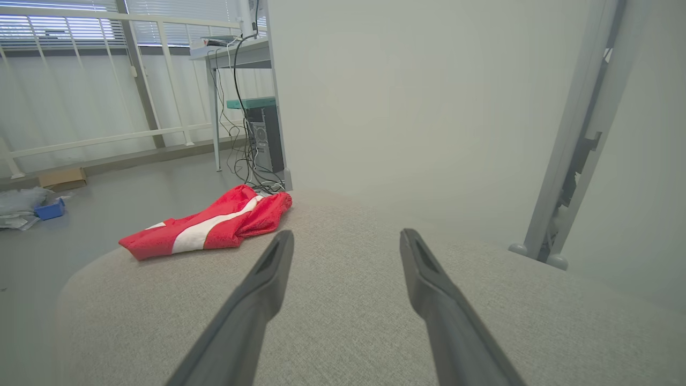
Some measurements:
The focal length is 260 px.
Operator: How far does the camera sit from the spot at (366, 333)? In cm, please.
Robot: Its depth is about 22.5 cm.
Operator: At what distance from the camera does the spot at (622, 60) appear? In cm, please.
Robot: 39.0 cm or so.
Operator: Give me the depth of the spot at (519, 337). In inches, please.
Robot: I'd say 8.5 in.
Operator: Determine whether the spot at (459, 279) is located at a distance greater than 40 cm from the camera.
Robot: No
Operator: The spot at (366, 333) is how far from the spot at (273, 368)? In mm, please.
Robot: Straight line: 78 mm.
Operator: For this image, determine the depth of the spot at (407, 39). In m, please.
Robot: Looks like 0.619 m.
